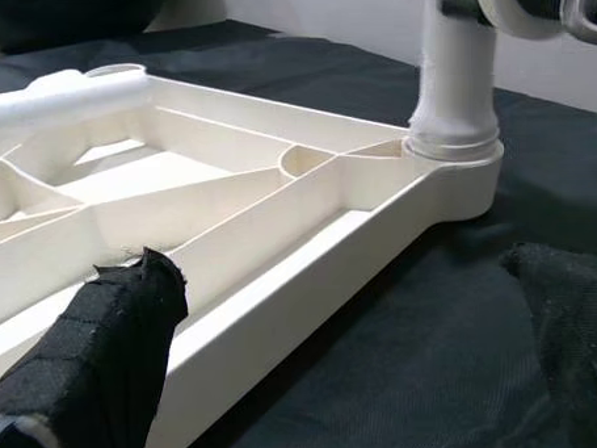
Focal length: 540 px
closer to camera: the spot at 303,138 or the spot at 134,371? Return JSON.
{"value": "spot at 134,371"}
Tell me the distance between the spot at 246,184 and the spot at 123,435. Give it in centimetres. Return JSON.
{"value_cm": 22.1}
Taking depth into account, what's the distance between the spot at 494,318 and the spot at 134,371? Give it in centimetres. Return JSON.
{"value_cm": 18.7}
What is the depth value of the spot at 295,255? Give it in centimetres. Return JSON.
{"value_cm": 27.7}
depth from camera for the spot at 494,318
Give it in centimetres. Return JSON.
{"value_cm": 22.9}
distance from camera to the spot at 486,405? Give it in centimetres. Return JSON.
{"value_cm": 19.0}
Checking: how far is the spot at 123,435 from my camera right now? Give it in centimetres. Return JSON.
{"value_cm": 7.4}
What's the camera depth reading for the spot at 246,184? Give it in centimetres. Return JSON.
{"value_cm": 28.9}
